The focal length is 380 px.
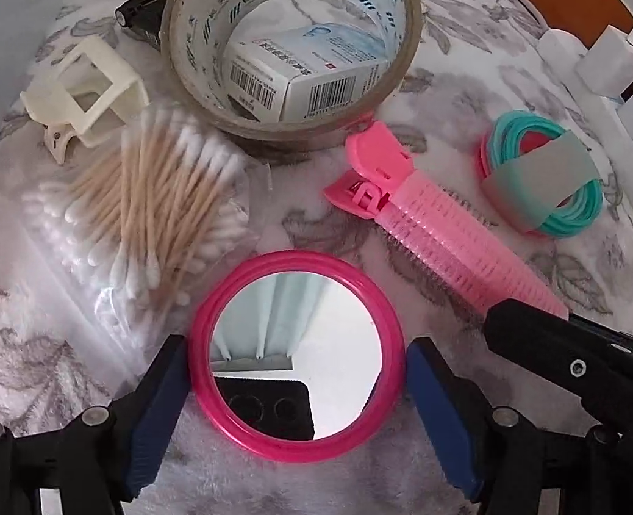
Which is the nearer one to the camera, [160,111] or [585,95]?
[160,111]

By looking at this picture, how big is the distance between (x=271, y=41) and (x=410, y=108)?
0.078 metres

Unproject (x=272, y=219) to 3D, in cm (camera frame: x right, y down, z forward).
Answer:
(-1.6, -1.4, 13.8)

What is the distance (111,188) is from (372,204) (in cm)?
8.9

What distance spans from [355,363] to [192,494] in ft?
0.228

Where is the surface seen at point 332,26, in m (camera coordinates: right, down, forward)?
(0.009, -0.113, 0.158)

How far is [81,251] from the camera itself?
0.315 feet

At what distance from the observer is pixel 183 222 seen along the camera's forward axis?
11.0cm

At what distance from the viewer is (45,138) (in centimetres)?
12.9

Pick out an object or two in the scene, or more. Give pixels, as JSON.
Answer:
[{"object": "mirror", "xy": [297, 356]}]

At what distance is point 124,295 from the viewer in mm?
94

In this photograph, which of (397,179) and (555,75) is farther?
(555,75)

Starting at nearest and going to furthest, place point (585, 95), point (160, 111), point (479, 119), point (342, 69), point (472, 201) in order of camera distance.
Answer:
1. point (160, 111)
2. point (342, 69)
3. point (472, 201)
4. point (479, 119)
5. point (585, 95)

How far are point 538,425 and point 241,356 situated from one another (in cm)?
12.3

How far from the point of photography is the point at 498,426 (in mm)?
74

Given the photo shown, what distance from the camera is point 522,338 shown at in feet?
0.332

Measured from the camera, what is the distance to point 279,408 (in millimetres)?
112

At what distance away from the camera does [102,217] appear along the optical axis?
0.334 feet
